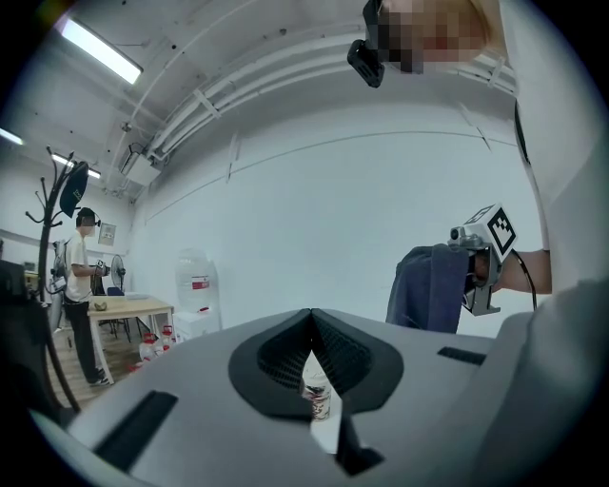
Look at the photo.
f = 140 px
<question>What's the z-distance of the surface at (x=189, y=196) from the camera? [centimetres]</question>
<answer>146.7 cm</answer>
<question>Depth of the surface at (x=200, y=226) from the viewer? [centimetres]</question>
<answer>128.9 cm</answer>
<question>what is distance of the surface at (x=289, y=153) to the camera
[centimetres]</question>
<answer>110.1 cm</answer>
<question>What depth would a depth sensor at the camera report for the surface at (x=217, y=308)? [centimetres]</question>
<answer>105.1 cm</answer>
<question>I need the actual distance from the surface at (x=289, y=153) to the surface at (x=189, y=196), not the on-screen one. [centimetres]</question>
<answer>138.7 cm</answer>
